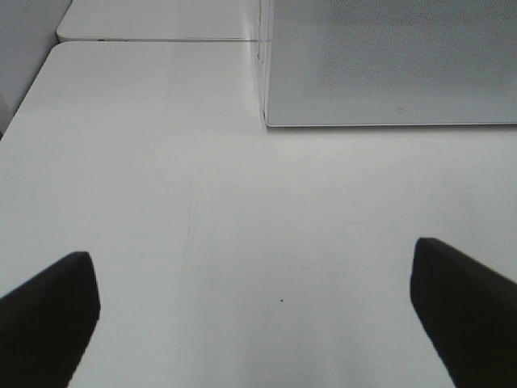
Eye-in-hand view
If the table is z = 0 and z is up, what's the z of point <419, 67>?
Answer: 105 millimeters
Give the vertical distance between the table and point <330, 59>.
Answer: 120 millimeters
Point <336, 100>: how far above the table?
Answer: 62 millimeters
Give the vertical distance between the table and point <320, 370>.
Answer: 0 millimeters
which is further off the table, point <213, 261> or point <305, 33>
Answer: point <305, 33>
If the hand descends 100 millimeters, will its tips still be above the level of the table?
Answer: yes
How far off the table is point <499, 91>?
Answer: 69 millimeters
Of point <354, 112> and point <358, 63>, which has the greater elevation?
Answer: point <358, 63>
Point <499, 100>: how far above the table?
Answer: 56 millimeters
